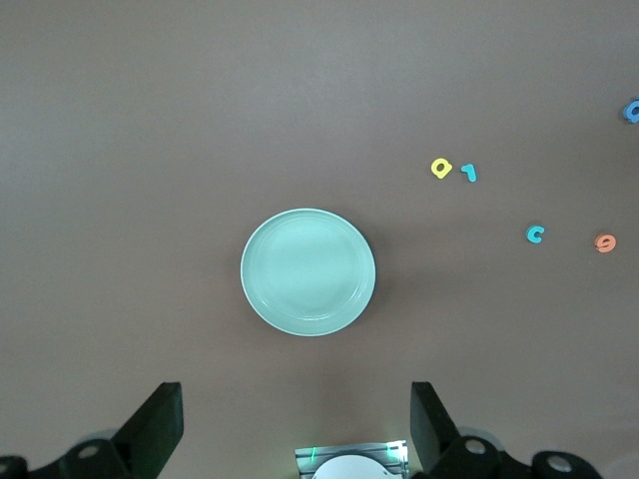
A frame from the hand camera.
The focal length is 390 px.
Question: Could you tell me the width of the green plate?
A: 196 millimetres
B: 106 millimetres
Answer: A

